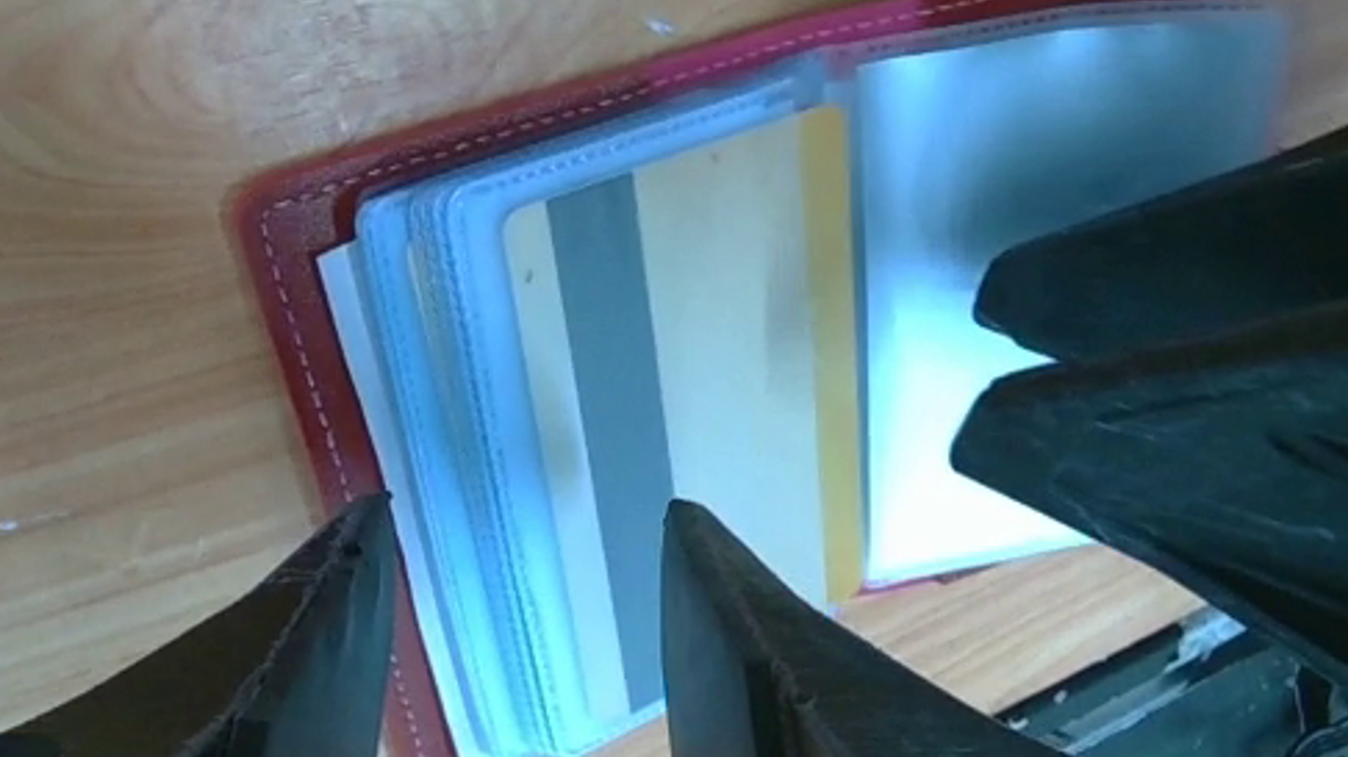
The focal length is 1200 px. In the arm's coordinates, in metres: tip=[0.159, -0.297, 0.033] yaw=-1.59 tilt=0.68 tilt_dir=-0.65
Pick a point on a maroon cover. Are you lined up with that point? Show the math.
Maroon cover: at (295, 203)
Spot straight below the gripper: (474, 472)
Gap right in the picture ≈ -0.021 m
Gap up in the picture ≈ 0.037 m
Picture right, in the arm's axes = (cos(yaw), sin(yaw)) = (cos(-1.59), sin(-1.59)) = (-0.019, -1.000)
Picture up, in the arm's axes = (-sin(yaw), cos(yaw)) = (1.000, -0.019)
Move = gap right × picture right + gap up × picture up = -0.021 × (-0.019, -1.000) + 0.037 × (1.000, -0.019) = (0.037, 0.020) m
New position = tip + move = (0.159, -0.297) + (0.037, 0.020) = (0.196, -0.277) m
Length of the move = √(0.037² + 0.020²) = 0.042 m
Lined up (within 0.02 m)? 0.042 ≥ 0.02, so no
